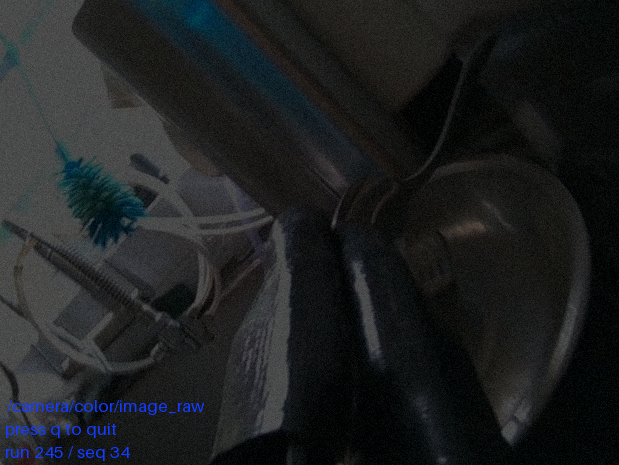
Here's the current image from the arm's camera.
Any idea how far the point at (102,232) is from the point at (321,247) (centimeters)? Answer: Close to 38.5 centimetres.
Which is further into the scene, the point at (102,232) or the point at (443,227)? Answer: I think the point at (102,232).
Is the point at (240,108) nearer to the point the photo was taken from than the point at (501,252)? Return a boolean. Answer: False
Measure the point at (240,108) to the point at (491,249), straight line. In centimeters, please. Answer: The distance is about 17.8 centimetres.
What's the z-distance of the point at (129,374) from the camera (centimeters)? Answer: That's 56.2 centimetres.
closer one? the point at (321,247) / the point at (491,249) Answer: The point at (321,247) is the nearer one.
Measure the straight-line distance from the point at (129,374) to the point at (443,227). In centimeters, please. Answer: Estimated: 47.1 centimetres.
